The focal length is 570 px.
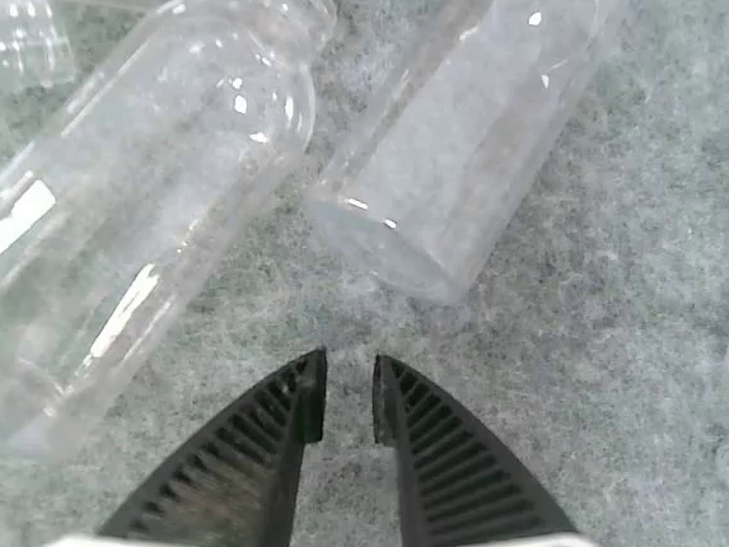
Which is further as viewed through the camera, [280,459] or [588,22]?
[588,22]

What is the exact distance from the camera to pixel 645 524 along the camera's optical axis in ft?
0.47

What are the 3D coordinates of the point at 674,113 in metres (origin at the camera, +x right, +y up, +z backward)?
(0.089, 0.046, -0.161)

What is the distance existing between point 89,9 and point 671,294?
0.546 ft

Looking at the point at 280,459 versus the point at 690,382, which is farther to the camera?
the point at 690,382

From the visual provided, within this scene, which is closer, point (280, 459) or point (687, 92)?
point (280, 459)

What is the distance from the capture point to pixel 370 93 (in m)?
0.15

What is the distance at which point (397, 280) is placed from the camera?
144 mm

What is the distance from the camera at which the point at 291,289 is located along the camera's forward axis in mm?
140

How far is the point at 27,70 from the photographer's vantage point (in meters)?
0.14

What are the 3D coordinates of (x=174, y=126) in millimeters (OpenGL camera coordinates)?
(-46, 35, -141)

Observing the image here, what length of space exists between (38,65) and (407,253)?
99 mm

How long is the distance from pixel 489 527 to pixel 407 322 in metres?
0.07

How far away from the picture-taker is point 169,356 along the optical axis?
13.5 centimetres

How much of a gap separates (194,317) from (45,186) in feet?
0.15

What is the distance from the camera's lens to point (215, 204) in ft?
0.46

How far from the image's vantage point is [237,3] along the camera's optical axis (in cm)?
14.7

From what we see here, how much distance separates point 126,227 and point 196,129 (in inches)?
1.14

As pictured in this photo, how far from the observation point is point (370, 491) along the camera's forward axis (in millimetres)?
136

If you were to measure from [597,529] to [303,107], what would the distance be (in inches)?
5.13

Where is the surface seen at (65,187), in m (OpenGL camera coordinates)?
(-0.069, 0.020, -0.136)
